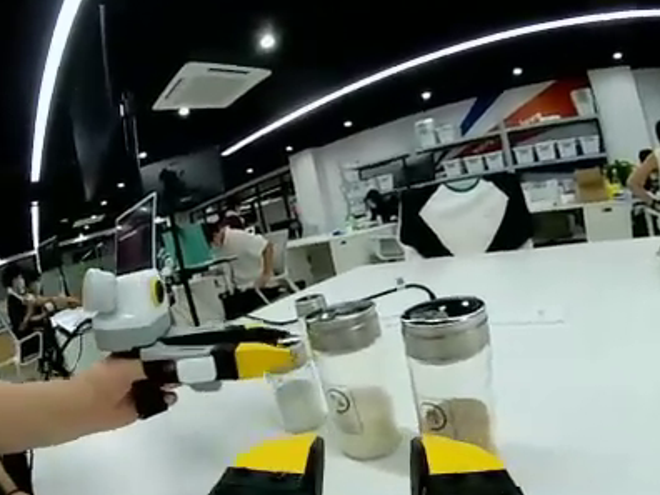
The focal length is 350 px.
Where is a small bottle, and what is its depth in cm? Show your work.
Pixel: (342, 330)
Endpoints: (323, 387), (379, 377)
Size in pixels = √((379 − 323)² + (387 − 377)²) = 57 px
True size ≈ 4.2 cm
Distance = focal length × true size / size in pixels = 350 × 4.2 / 57 = 25.8 cm
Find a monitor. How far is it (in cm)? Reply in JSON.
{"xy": [134, 229], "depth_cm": 80.6}
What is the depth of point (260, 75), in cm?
289.3
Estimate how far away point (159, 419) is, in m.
0.372
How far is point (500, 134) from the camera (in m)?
4.467
